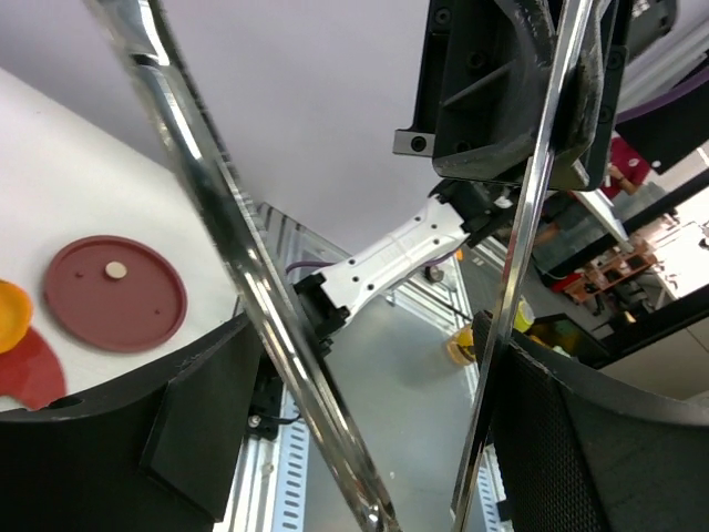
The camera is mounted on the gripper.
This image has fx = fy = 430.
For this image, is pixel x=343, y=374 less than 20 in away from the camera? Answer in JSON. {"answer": false}
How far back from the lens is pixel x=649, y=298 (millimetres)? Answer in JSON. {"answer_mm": 4122}
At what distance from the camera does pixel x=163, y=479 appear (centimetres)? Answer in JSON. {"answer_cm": 7.9}
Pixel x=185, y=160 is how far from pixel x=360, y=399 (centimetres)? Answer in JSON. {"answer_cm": 59.6}
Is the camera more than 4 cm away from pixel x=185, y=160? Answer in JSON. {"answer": true}
